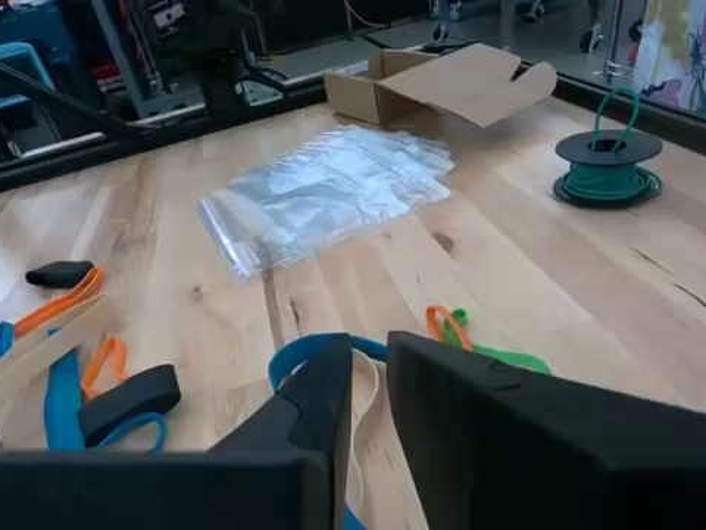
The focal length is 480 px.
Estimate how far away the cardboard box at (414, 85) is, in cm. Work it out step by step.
True size ≈ 26.2 cm
Opposite edges: (325, 85), (555, 85)
Apparent size = 555 - 325 = 230 px
Distance = focal length * true size / apparent size = 480 * 26.2 / 230 = 54.7 cm
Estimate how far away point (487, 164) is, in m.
0.43
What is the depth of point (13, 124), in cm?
228.7
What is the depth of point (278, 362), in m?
0.27
